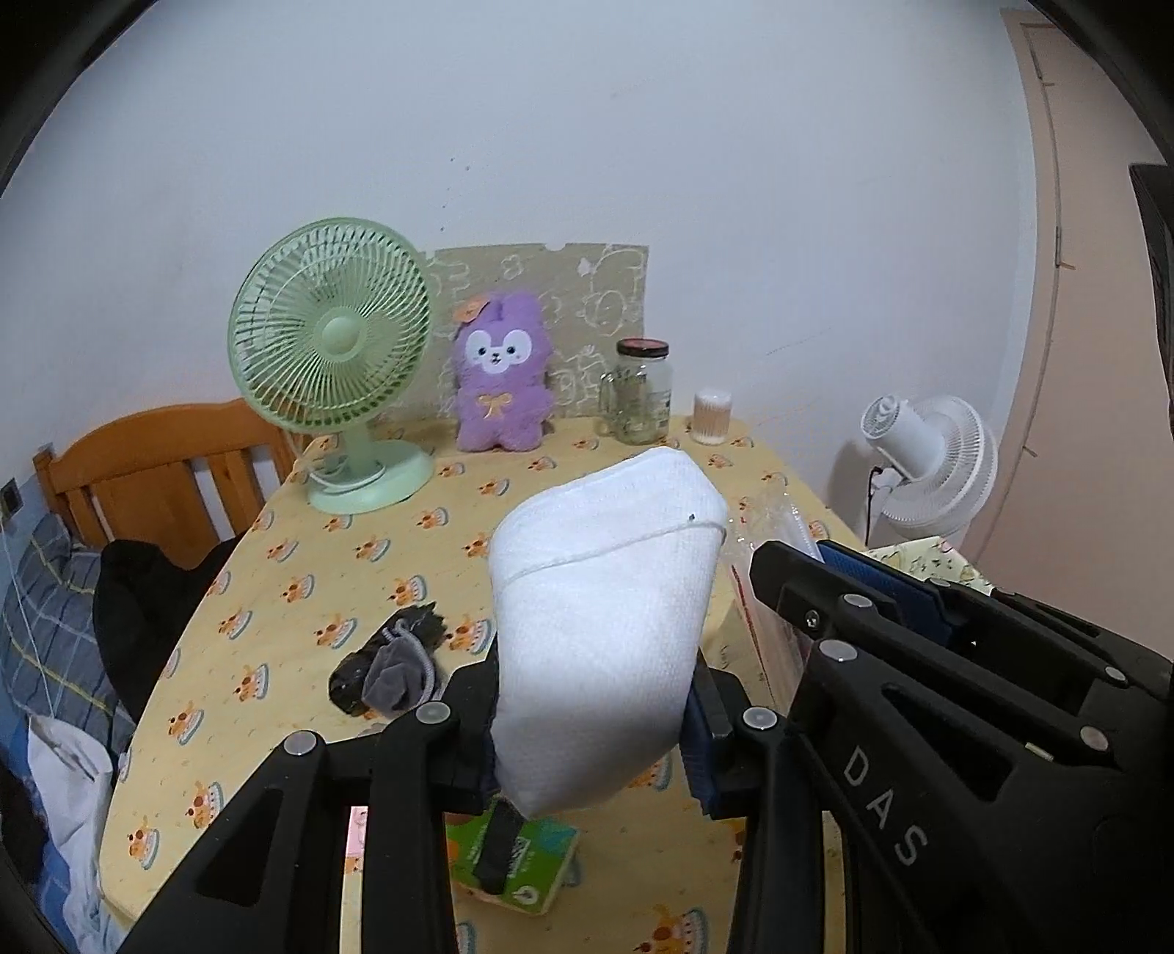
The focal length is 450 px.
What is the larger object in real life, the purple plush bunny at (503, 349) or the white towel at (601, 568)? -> purple plush bunny
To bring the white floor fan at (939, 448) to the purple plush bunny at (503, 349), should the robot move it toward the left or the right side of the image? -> left
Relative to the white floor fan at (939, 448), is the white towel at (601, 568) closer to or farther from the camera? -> closer
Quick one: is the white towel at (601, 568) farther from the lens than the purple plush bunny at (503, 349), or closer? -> closer
